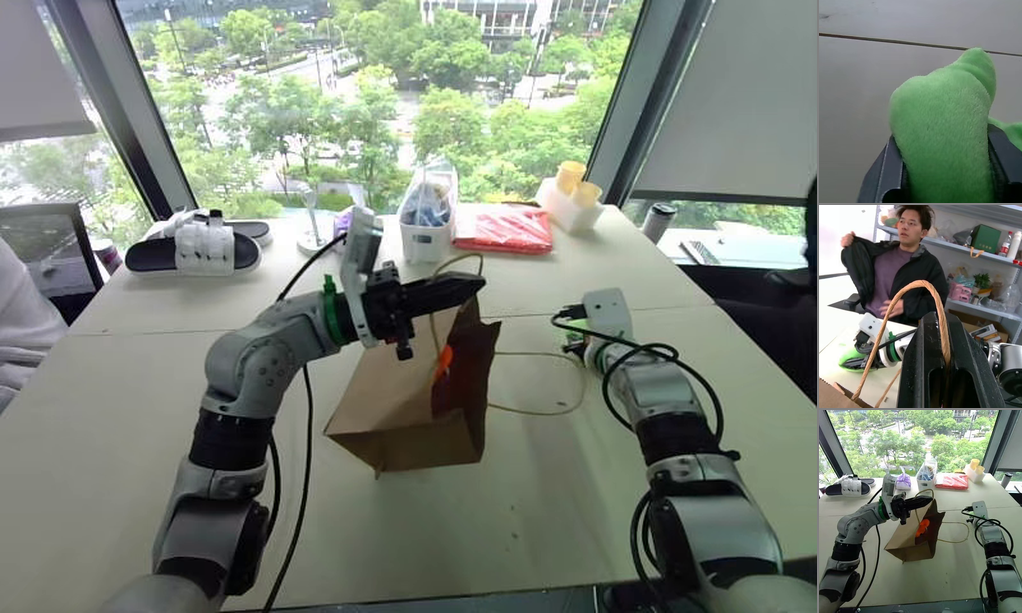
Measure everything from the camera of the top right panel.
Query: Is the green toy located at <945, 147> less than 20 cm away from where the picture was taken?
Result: yes
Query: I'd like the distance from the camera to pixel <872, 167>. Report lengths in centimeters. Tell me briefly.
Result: Its depth is about 6.8 cm.
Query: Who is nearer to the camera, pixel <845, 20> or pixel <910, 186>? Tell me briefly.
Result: pixel <910, 186>
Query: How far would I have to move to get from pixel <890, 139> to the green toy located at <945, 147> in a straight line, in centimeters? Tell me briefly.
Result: I get 2.5 cm.
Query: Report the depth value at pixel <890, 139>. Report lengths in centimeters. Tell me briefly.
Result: Approximately 8.1 cm.
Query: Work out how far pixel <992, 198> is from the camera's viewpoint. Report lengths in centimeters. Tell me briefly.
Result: 6.2 cm from the camera.
